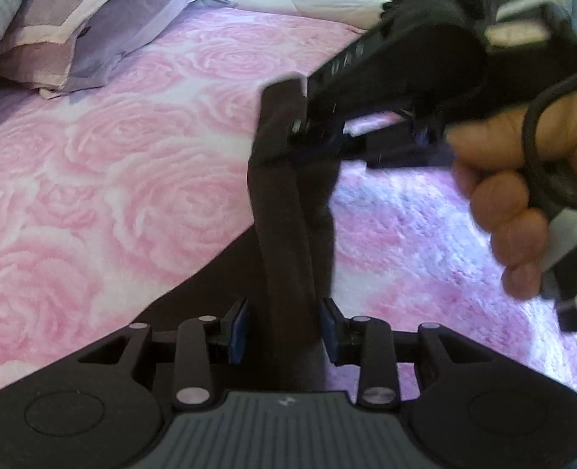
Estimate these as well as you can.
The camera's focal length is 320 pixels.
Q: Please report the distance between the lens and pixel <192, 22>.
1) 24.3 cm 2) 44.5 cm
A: 2) 44.5 cm
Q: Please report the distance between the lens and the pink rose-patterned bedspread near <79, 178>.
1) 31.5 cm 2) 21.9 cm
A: 2) 21.9 cm
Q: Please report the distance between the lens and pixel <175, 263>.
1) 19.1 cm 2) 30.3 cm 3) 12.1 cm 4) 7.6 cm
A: 1) 19.1 cm
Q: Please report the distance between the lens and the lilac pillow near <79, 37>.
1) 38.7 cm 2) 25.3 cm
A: 2) 25.3 cm
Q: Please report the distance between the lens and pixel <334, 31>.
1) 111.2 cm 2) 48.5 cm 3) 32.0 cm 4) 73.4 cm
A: 2) 48.5 cm
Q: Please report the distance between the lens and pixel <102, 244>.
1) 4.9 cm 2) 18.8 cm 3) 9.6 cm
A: 2) 18.8 cm
